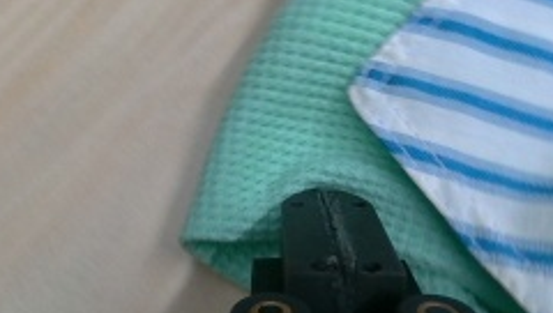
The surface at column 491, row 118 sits 10.4 centimetres from the camera.
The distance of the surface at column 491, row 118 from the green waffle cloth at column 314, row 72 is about 3.8 centimetres.
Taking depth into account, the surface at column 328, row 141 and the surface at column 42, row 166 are 6.7 centimetres apart.
